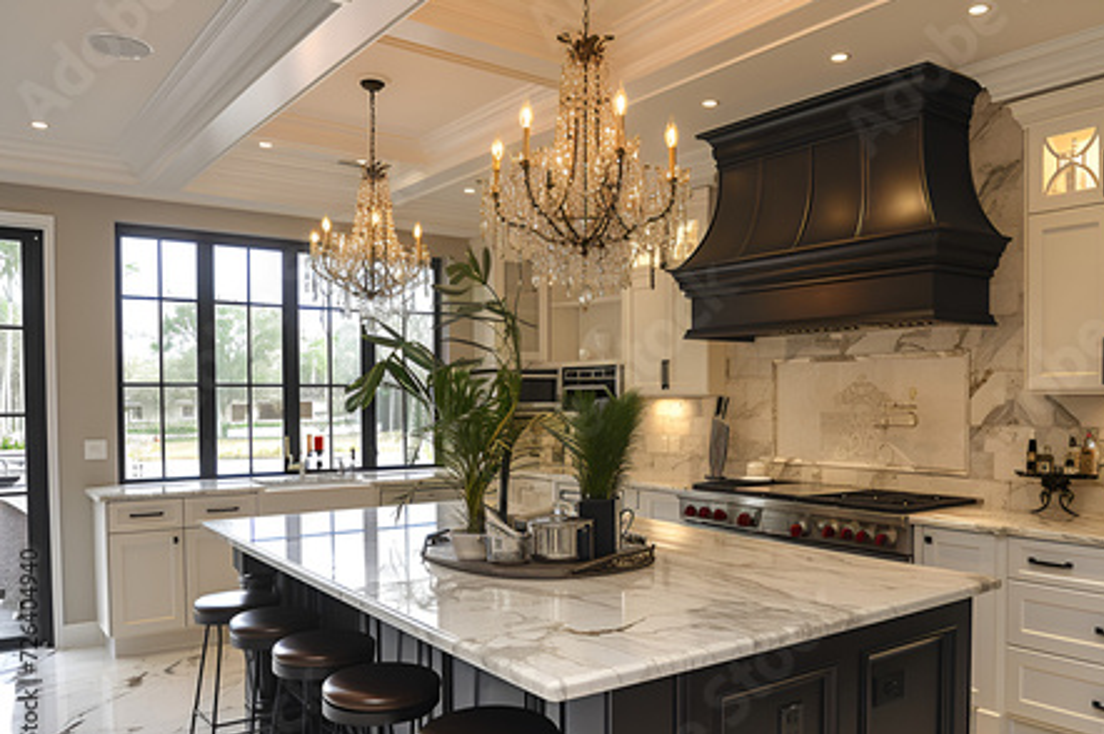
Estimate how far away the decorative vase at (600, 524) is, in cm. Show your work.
Opposite edges: (598, 498), (598, 558)
Physical size ~ 19.4 cm
Apparent size = 558 - 498 = 60 px
Focal length ~ 860 px
Depth = focal length * physical size / apparent size = 860 * 19.4 / 60 = 278.1 cm
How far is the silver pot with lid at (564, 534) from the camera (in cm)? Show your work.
Opposite edges: (529, 534), (592, 534)
Physical size ~ 20.2 cm
Apparent size = 592 - 529 = 63 px
Depth = focal length * physical size / apparent size = 860 * 20.2 / 63 = 275.7 cm
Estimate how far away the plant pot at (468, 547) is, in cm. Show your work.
Opposite edges: (450, 543), (486, 544)
Physical size ~ 11.8 cm
Apparent size = sqrt((486 - 450)**2 + (544 - 543)**2) = 36 px
Depth = focal length * physical size / apparent size = 860 * 11.8 / 36 = 281.9 cm
